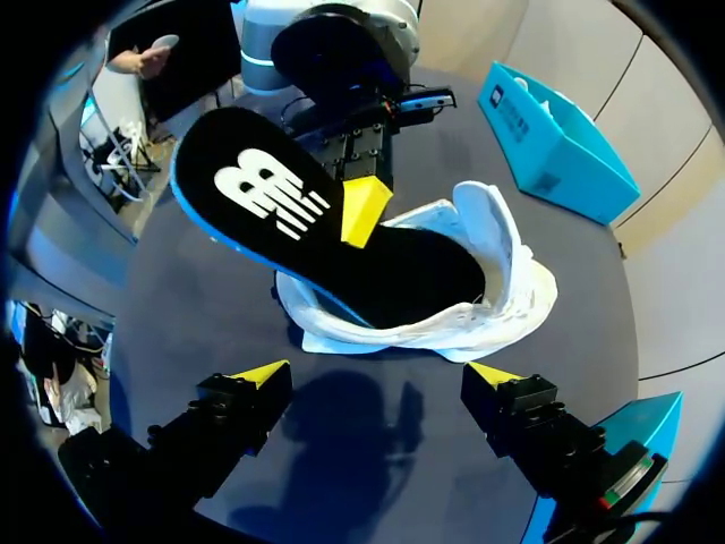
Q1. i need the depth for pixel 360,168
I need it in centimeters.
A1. 12.4 centimetres

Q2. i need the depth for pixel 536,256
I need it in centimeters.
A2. 29.7 centimetres

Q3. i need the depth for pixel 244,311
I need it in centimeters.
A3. 22.8 centimetres

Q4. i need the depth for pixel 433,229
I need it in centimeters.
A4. 17.1 centimetres

